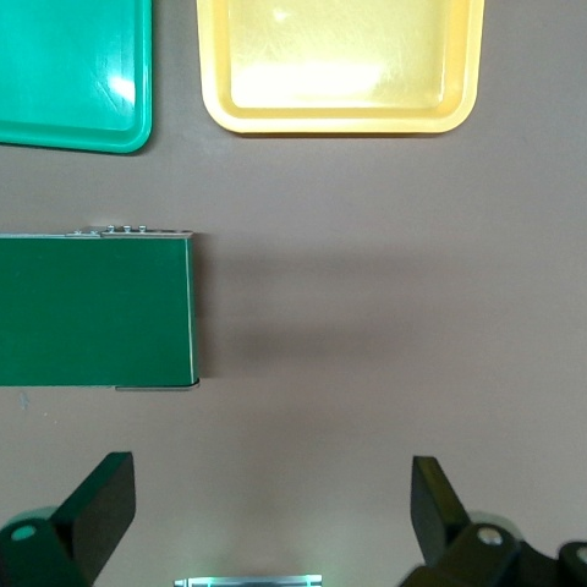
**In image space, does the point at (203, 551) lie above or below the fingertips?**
below

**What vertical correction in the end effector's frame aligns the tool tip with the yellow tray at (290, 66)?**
24.9 centimeters up

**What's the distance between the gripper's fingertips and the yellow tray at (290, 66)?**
41.7 centimeters

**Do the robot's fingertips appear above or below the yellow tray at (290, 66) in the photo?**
below

